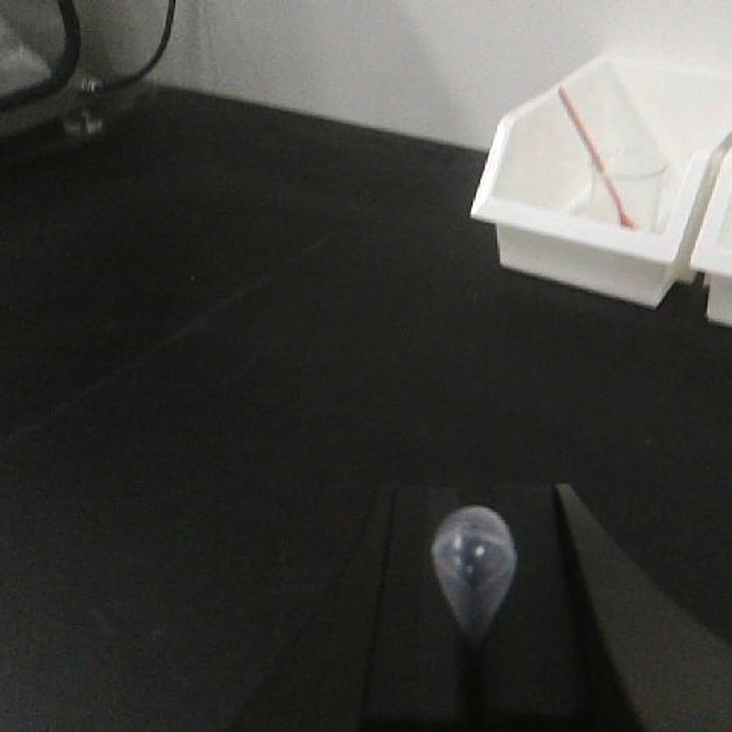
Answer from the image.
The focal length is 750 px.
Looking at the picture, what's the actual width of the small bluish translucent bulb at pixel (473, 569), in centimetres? Something like 1.1 centimetres.
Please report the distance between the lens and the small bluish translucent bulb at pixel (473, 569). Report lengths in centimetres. The small bluish translucent bulb at pixel (473, 569) sits about 9.4 centimetres away.
